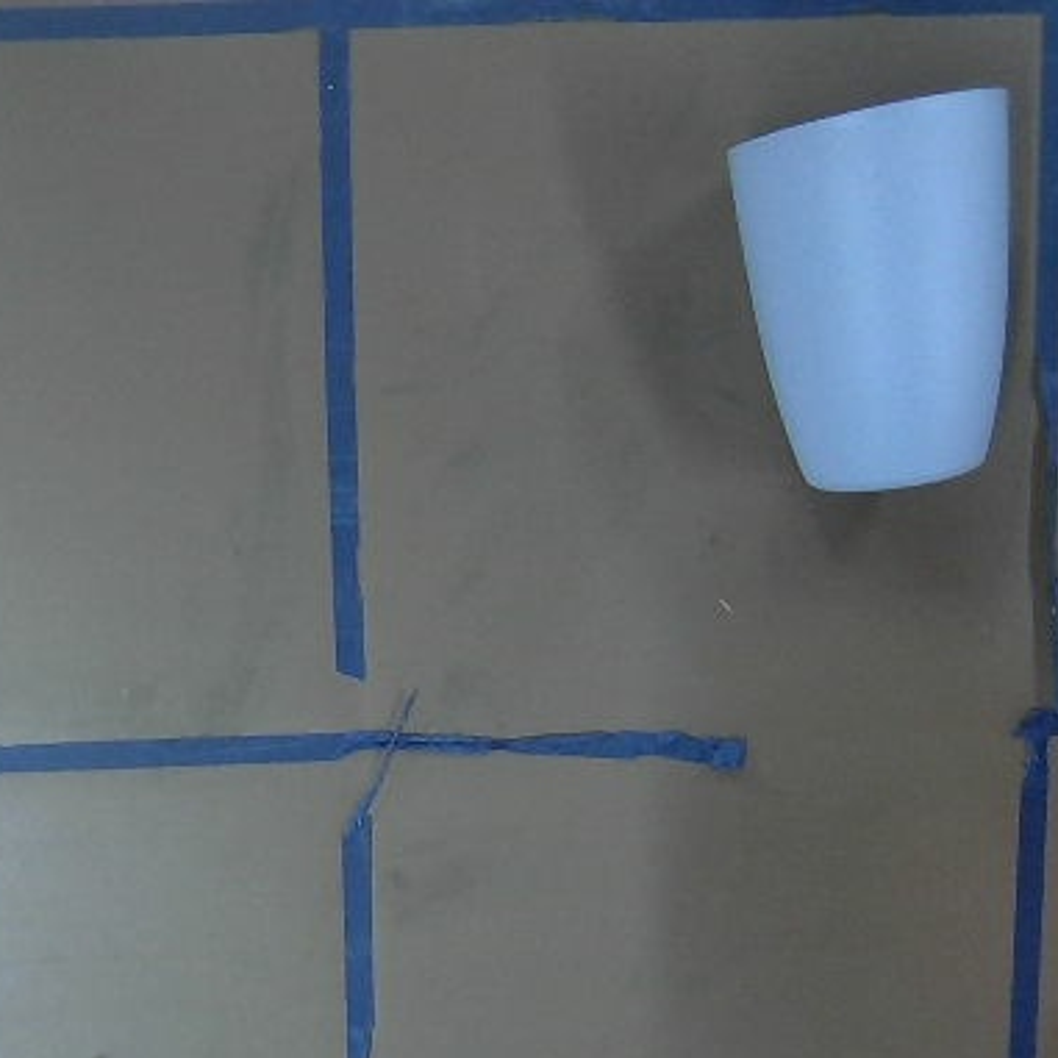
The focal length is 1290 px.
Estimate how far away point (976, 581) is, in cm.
44.0
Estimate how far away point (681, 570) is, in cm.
43.7
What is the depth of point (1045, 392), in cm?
43.3
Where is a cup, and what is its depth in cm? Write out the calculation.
Location: (873, 209)
Endpoints: (864, 109), (926, 481)
Span in pixels = sqrt((926 - 864)**2 + (481 - 109)**2) = 377 px
Real span ~ 10.6 cm
Depth = focal length * real span / span in pixels = 1290 * 10.6 / 377 = 36.3 cm
